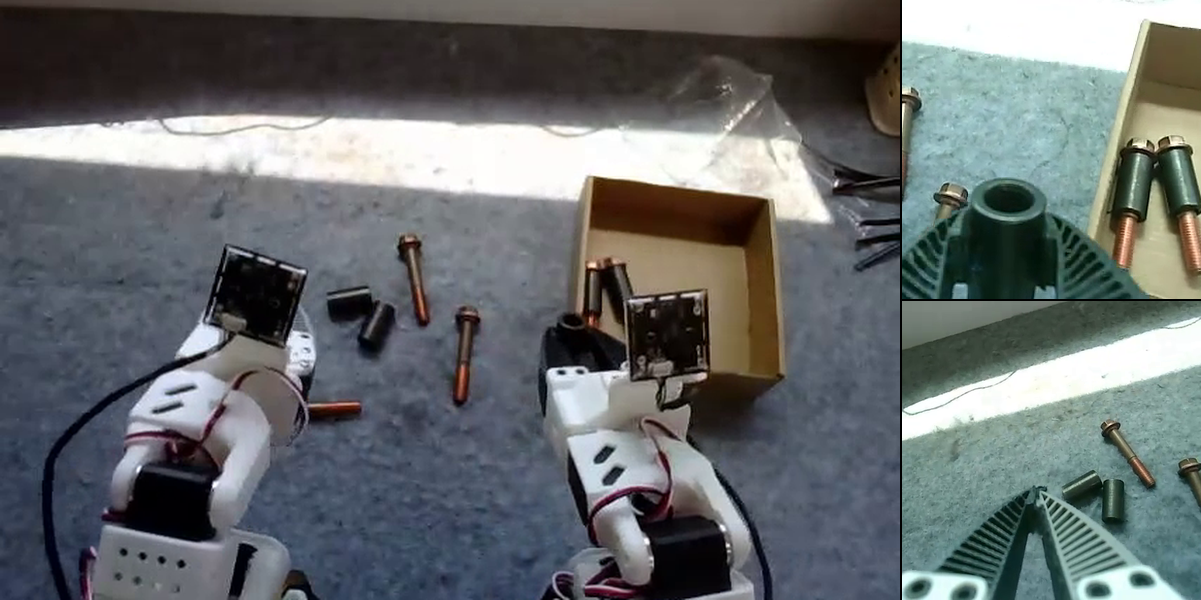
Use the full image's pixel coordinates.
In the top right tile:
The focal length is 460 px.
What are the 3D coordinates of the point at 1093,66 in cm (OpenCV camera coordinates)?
(2.9, -5.7, 32.0)

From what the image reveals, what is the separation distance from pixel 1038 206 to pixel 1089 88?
20.5cm

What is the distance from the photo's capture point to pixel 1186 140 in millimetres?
284

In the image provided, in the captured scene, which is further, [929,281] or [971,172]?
[971,172]

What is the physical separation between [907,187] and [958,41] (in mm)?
122

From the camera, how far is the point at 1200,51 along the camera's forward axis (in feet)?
0.916

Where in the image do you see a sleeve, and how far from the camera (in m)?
(1005,261), 0.113 m

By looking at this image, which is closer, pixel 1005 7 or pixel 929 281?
pixel 929 281

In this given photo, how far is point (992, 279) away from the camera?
0.116 m

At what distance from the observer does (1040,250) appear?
11.7 cm

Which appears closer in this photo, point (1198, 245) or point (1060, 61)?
point (1198, 245)

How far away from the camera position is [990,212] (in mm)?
109

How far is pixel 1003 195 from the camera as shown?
0.401 feet

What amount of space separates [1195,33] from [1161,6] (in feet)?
0.299

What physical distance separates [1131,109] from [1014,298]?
0.169m

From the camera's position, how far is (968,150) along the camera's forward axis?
284mm

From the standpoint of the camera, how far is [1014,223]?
4.26 inches

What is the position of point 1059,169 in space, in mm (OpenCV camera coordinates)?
(5, 12, 276)
